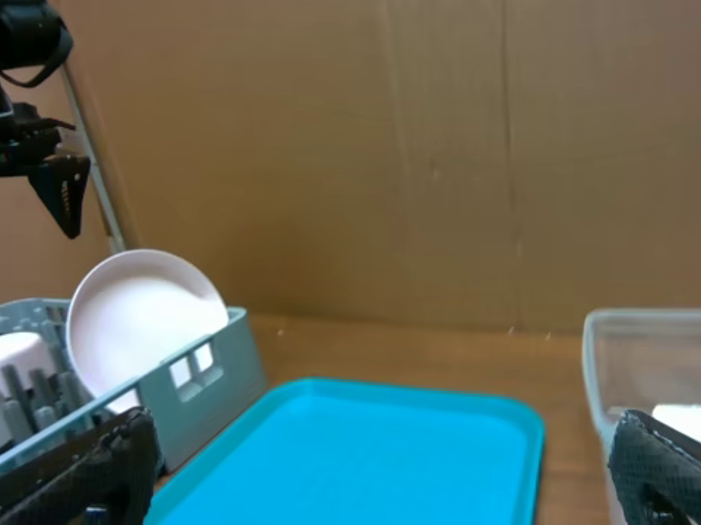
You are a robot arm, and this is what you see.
I need to know which of the point at (634, 25) and the point at (22, 276) is farther from the camera.
the point at (22, 276)
How far into the scene is the point at (110, 327), counting from the camera?
19.3 in
The point at (634, 25) and the point at (22, 276): distance?
40.1 in
Checking: how far is the point at (285, 117) from my camera right now?
27.8 in
From the point at (110, 327), how far is the point at (97, 60)?
23.1 in
How far is the point at (97, 60) from where the picture was taken?
33.4 in
How far is the point at (189, 69) from the point at (351, 172)?
12.6 in
